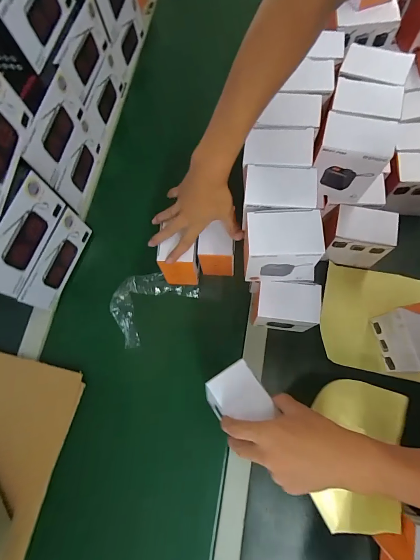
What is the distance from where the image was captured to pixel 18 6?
465 mm

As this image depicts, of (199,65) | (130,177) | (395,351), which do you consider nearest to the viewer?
(395,351)

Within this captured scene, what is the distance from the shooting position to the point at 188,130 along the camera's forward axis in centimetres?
122.6

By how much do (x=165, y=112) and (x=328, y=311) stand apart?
3.140 ft

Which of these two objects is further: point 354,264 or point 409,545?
point 354,264

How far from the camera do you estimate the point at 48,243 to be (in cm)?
55.7

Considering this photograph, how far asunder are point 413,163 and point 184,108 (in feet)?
2.87

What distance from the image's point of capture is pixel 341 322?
23.18 inches

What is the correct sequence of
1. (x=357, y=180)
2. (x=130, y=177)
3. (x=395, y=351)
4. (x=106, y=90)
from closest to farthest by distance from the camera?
(x=357, y=180), (x=395, y=351), (x=106, y=90), (x=130, y=177)

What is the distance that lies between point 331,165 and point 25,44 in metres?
0.54

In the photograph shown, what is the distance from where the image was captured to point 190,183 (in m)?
0.46

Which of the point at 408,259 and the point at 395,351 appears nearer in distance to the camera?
the point at 395,351

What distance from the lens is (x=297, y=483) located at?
31.4 cm

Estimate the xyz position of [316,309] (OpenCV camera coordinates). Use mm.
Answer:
(169, 48, 475)

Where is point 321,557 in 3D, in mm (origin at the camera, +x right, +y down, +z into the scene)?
(178, 442, 476)

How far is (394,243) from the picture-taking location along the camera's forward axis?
19.41 inches

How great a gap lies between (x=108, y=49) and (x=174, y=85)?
379 mm

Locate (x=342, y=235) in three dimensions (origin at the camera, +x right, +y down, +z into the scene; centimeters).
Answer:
(22.7, -7.6, 51.2)

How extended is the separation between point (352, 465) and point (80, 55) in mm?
808

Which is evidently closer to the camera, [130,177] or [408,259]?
[408,259]

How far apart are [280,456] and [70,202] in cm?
60.9

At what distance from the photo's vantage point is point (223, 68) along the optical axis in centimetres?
104.6

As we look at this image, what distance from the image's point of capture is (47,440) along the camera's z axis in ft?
1.75
